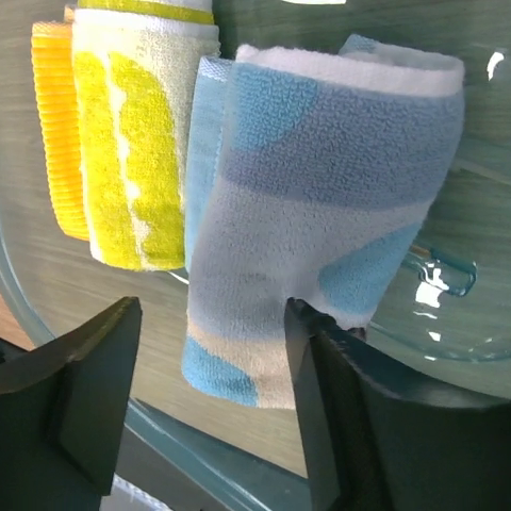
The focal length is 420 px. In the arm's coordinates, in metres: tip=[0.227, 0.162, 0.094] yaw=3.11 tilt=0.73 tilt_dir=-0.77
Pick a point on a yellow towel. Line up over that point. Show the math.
Yellow towel: at (50, 42)
Spot straight below the gripper: (221, 297)
Error right in the image ≈ -0.100 m
Error up in the image ≈ 0.089 m
Image right, in the arm's axes = (cos(yaw), sin(yaw)) = (cos(3.11), sin(3.11)) = (-1.000, 0.032)
Image up, in the arm's axes = (-sin(yaw), cos(yaw)) = (-0.032, -1.000)
Move = error right × image right + error up × image up = -0.100 × (-1.000, 0.032) + 0.089 × (-0.032, -1.000) = (0.097, -0.092) m
New position = tip + move = (0.227, 0.162) + (0.097, -0.092) = (0.324, 0.070) m
Length of the move = √(0.097² + (-0.092)²) = 0.134 m
Lined up before the move (within 0.02 m)? 0.134 ≥ 0.02, so no
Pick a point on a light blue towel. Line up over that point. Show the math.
Light blue towel: at (213, 69)
Spot straight below the gripper: (221, 297)
Error right in the image ≈ -0.016 m
Error up in the image ≈ 0.078 m
Image right, in the arm's axes = (cos(yaw), sin(yaw)) = (cos(3.11), sin(3.11)) = (-1.000, 0.032)
Image up, in the arm's axes = (-sin(yaw), cos(yaw)) = (-0.032, -1.000)
Move = error right × image right + error up × image up = -0.016 × (-1.000, 0.032) + 0.078 × (-0.032, -1.000) = (0.014, -0.079) m
New position = tip + move = (0.227, 0.162) + (0.014, -0.079) = (0.241, 0.083) m
Length of the move = √(0.014² + (-0.079)²) = 0.080 m
Lined up before the move (within 0.02 m)? 0.080 ≥ 0.02, so no
